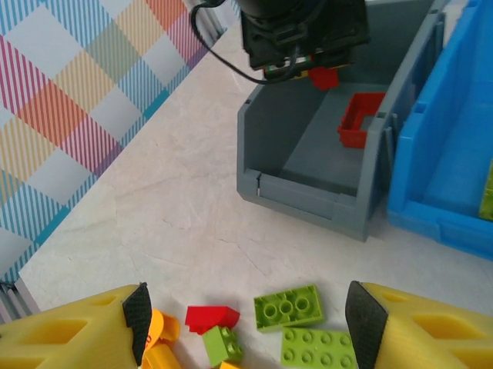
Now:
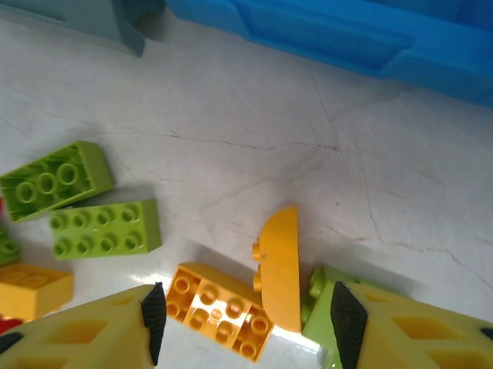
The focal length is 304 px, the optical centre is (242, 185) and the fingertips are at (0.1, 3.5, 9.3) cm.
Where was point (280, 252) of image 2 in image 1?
out of view
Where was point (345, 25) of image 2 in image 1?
out of view
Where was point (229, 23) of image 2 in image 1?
[429, 232]
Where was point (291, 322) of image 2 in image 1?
out of view
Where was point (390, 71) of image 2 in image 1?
out of view
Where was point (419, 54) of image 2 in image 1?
out of view
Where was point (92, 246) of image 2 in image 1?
[313, 359]
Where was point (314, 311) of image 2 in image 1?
out of view
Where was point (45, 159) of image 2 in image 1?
[288, 292]
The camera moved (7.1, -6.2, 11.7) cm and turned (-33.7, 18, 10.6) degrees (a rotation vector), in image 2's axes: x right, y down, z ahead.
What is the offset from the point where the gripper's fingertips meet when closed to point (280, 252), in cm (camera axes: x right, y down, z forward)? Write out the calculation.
Same point in image 1: out of view, so can't triangulate
Depth by eye ≈ 15.0 cm
Right of the camera = (x - centre x) · depth / focal length = (280 - 242) · 15.0 / 304 = 1.9 cm
Down from the camera = (y - centre y) · depth / focal length = (252 - 185) · 15.0 / 304 = 3.3 cm
Offset = (right, down, depth) - fingertips = (1.9, 3.3, 15.0) - (0.1, 3.5, 9.3) = (1.8, -0.2, 5.7) cm
Is that point where the fingertips would close? no
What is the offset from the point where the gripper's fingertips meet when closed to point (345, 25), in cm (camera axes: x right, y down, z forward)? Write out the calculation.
Same point in image 1: out of view, so can't triangulate
Depth by eye ≈ 11.9 cm
Right of the camera ≈ 4.1 cm
Down from the camera ≈ -6.4 cm
Offset = (right, down, depth) - fingertips = (4.1, -6.4, 11.9) - (0.1, 3.5, 9.3) = (4.0, -9.9, 2.6) cm
Is that point where the fingertips would close? no
